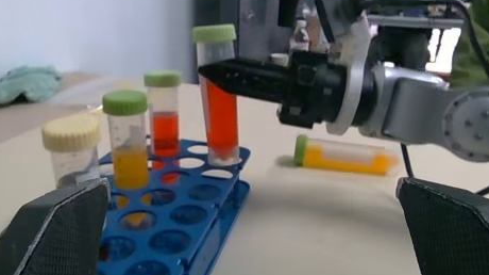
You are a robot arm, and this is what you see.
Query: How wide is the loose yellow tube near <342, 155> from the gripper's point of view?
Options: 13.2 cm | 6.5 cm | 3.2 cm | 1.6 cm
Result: 3.2 cm
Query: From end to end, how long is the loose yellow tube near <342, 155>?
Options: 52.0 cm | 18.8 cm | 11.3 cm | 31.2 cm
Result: 11.3 cm
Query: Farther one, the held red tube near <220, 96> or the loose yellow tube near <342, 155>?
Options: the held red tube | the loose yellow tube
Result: the loose yellow tube
